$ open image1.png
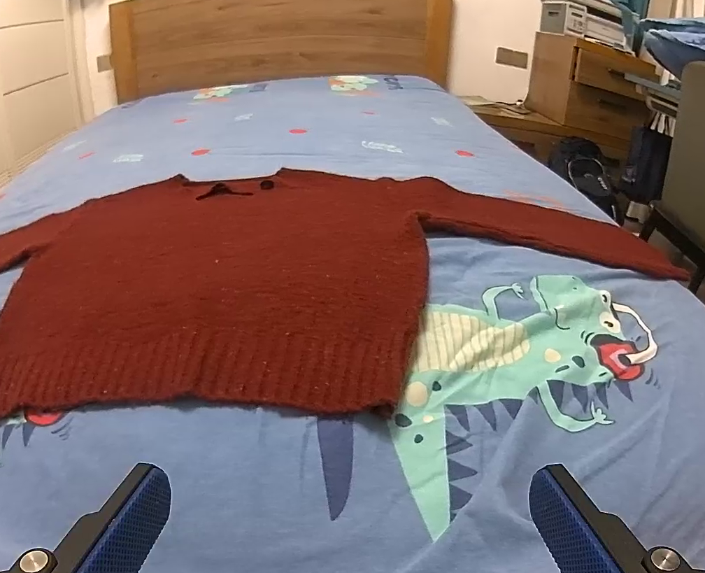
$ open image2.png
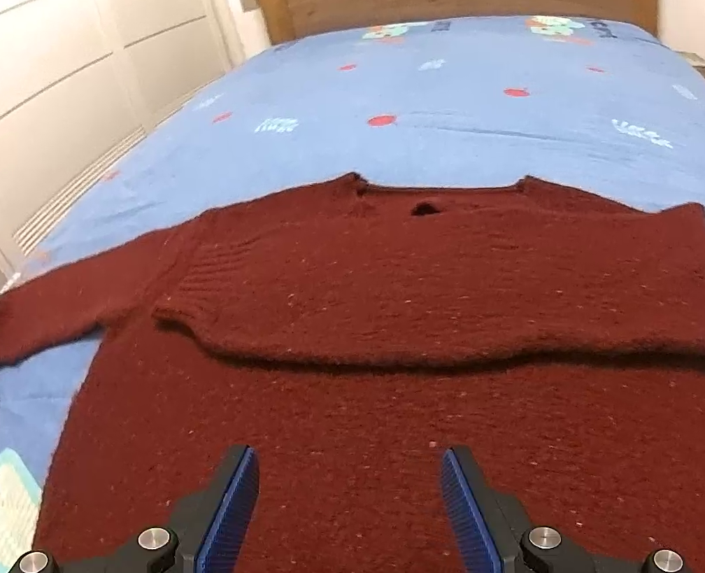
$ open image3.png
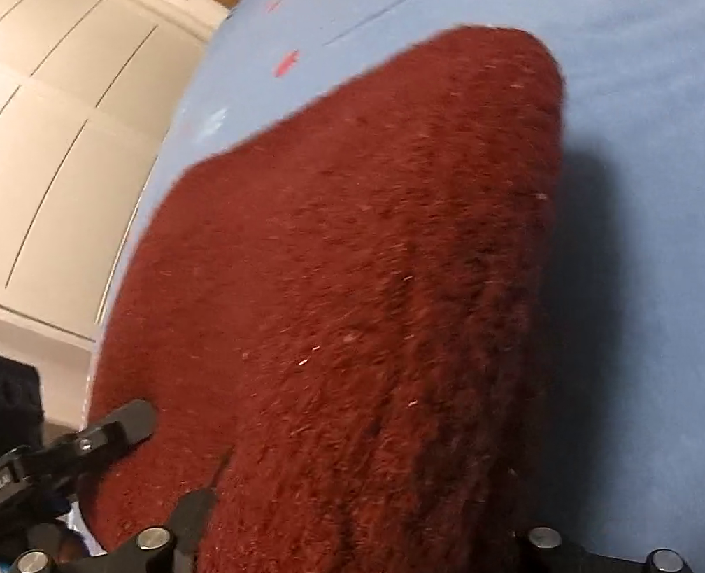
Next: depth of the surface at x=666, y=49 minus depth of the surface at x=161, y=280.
-8.3 centimeters
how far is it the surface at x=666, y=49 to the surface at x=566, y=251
11.5 centimeters
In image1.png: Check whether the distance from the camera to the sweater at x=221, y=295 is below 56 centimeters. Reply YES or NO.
YES
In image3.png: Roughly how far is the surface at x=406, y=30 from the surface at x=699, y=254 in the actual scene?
27.4 centimeters
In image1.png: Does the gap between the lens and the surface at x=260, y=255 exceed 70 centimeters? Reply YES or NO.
NO
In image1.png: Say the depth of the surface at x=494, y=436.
30.4 centimeters
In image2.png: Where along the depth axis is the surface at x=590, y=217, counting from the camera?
31.6 centimeters
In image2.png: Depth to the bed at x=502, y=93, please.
64.8 centimeters
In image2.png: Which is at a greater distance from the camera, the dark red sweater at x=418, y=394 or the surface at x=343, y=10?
The surface at x=343, y=10
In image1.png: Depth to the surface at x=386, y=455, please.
28.9 centimeters
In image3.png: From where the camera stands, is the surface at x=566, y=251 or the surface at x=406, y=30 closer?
The surface at x=566, y=251
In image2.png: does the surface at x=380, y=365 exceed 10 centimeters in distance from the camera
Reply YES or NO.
YES
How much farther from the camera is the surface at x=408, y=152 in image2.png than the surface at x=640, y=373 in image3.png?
40.5 centimeters
